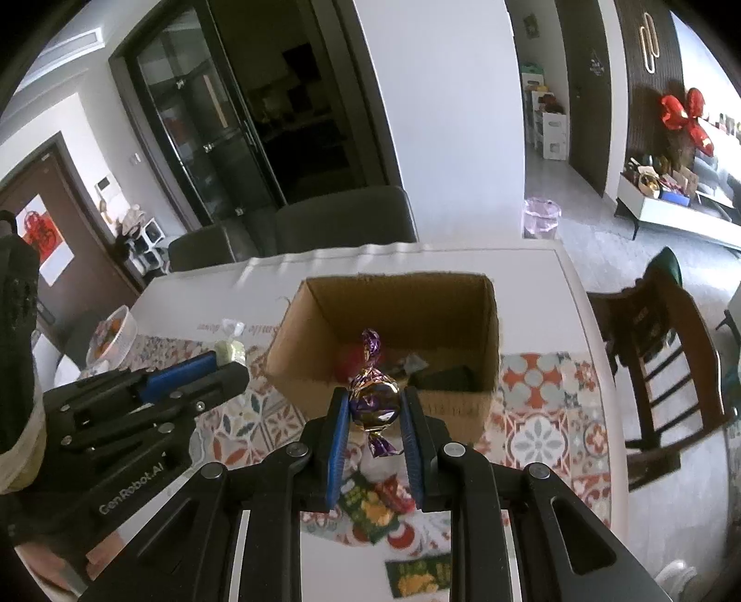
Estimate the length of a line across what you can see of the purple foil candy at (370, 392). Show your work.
True size: about 2.1 cm
Edge pixels: (349, 394), (400, 391)
Apparent size = sqrt((400 - 349)^2 + (394 - 391)^2) = 51 px
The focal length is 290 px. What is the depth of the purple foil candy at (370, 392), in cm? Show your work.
Distance = focal length * true size / apparent size = 290 * 2.1 / 51 = 11.9 cm
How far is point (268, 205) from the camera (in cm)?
158.9
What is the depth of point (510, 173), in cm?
109.3
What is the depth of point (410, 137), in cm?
106.1
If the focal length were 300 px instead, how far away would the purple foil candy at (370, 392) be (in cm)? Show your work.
Distance = focal length * true size / apparent size = 300 * 2.1 / 51 = 12.4 cm
